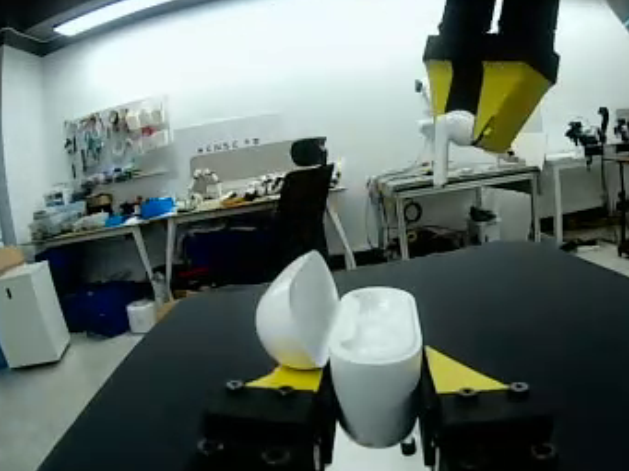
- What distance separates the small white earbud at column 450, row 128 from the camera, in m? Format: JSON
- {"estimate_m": 0.145}
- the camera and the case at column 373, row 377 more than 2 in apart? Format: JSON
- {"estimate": true}
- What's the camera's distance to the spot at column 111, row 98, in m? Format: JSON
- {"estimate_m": 3.036}
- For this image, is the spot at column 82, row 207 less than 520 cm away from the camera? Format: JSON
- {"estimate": true}
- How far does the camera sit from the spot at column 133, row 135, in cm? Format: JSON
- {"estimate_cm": 305.7}
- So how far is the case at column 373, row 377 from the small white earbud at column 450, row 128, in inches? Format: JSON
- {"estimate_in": 4.1}
